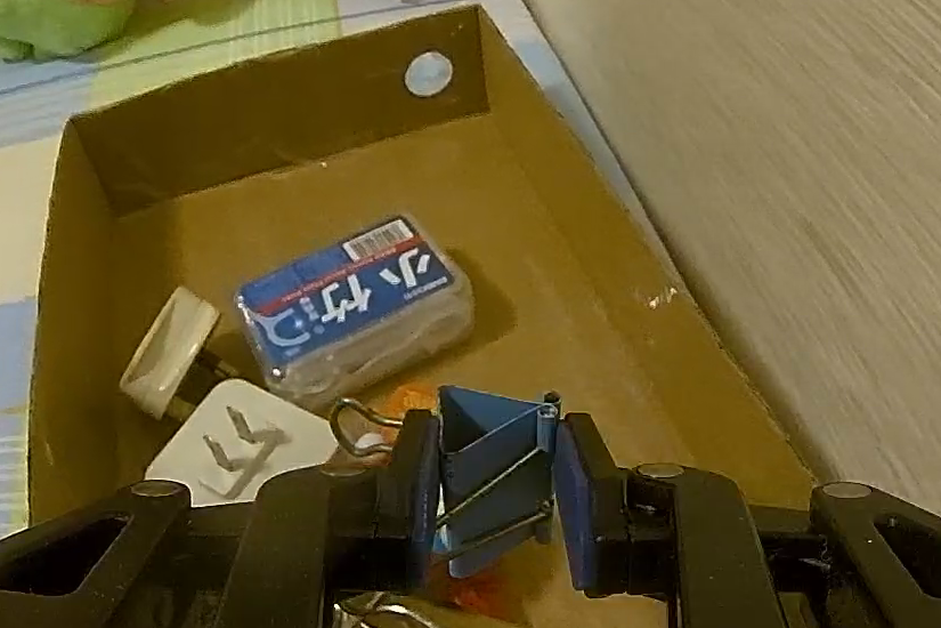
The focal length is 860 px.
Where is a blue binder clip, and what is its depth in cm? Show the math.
Location: (496, 440)
Endpoints: (487, 564), (500, 396)
Apparent size = sqrt((500 - 487)**2 + (564 - 396)**2) = 169 px
Real size ~ 2.9 cm
Depth = focal length * real size / apparent size = 860 * 2.9 / 169 = 14.8 cm
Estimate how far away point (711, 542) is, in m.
0.08
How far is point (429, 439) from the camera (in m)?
0.12
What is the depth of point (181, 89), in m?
0.38
